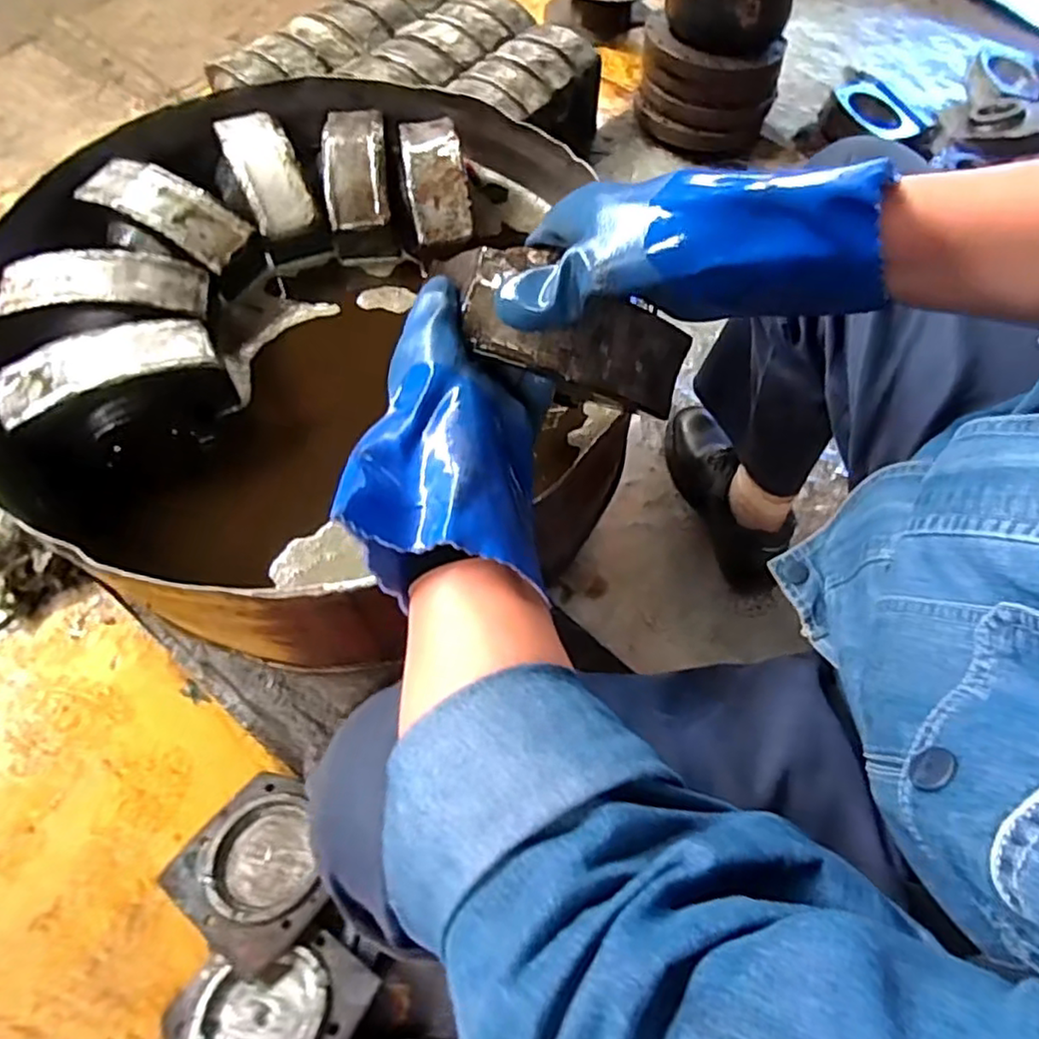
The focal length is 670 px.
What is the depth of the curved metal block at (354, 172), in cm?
68.4
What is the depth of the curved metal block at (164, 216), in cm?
64.2
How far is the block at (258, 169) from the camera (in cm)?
68.2
